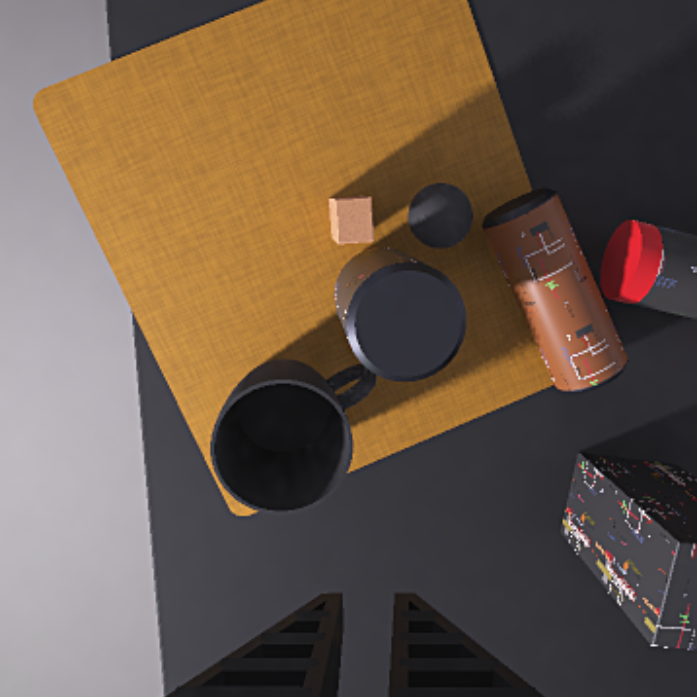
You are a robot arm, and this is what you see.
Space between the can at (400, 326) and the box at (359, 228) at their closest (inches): 0.4
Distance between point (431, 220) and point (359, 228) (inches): 2.2
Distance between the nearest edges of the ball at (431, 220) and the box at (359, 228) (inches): 1.1
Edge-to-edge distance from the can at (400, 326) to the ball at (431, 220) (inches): 0.4
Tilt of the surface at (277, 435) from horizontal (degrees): 0
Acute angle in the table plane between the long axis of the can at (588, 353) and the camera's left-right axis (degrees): 63
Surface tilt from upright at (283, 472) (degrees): 6
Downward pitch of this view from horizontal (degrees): 77
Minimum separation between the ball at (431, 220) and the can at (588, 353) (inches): 0.3
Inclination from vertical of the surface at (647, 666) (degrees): 90
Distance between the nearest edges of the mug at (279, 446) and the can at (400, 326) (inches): 0.4
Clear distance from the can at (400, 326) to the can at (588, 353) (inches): 1.8
